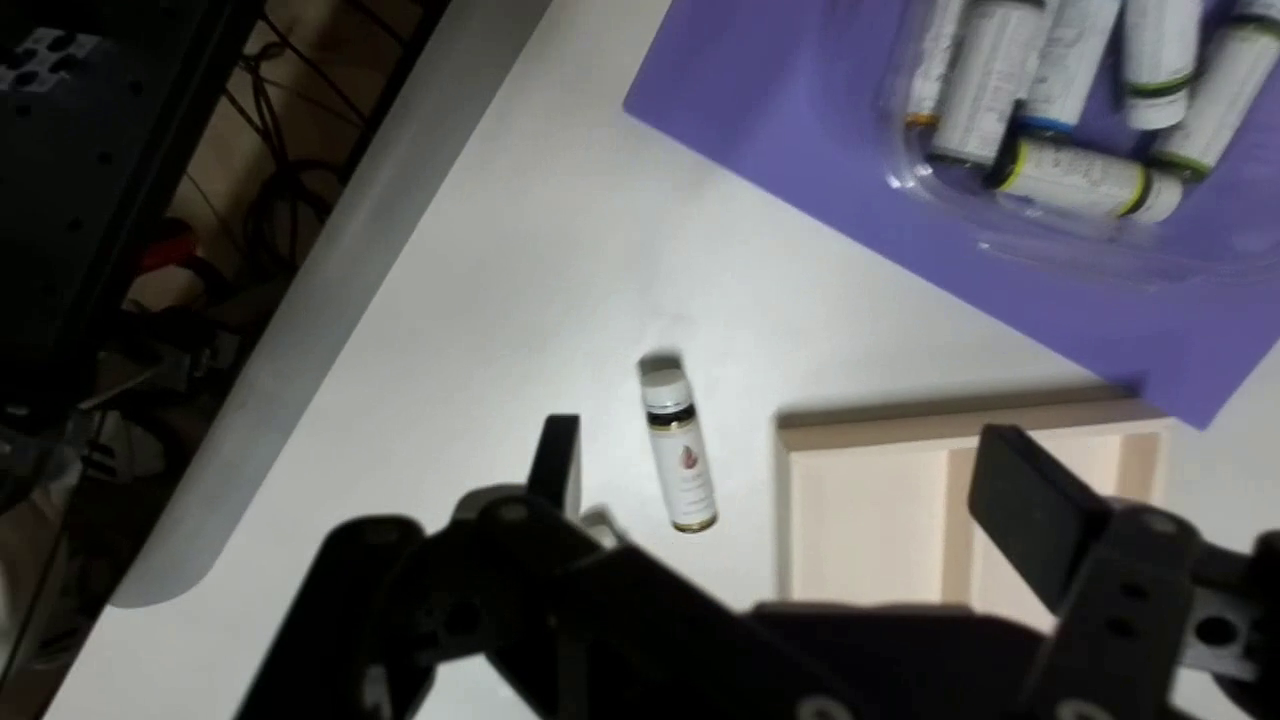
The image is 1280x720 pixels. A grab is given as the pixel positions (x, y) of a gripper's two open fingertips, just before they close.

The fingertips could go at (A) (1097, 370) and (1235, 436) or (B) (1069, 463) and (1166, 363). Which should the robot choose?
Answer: B

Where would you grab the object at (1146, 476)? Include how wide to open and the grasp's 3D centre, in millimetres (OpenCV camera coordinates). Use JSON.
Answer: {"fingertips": [[1032, 404], [1168, 473]], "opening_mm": 90, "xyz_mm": [232, 39, 373]}

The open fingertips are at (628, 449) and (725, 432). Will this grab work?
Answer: Yes

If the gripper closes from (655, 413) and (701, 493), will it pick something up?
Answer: No

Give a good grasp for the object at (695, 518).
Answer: [[631, 456], [723, 434]]

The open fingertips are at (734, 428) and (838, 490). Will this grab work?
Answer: Yes

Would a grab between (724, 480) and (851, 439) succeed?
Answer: No

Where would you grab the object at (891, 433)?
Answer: [[810, 399], [878, 469]]

